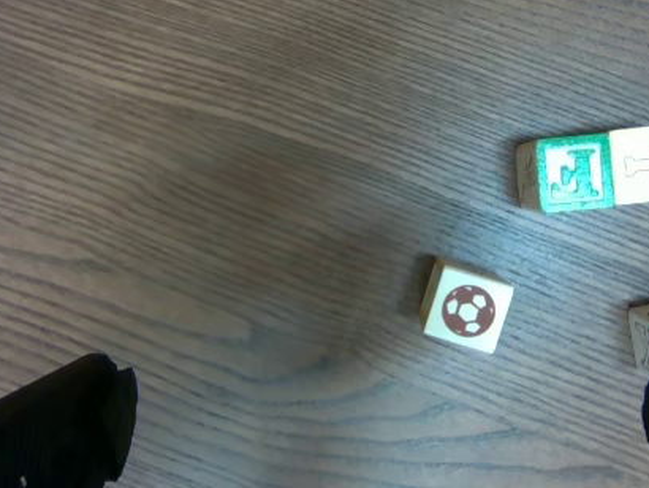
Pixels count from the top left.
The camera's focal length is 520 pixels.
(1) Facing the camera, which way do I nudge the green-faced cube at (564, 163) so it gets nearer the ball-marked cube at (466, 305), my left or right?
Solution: right
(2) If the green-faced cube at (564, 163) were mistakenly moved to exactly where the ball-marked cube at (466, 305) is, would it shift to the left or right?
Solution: left
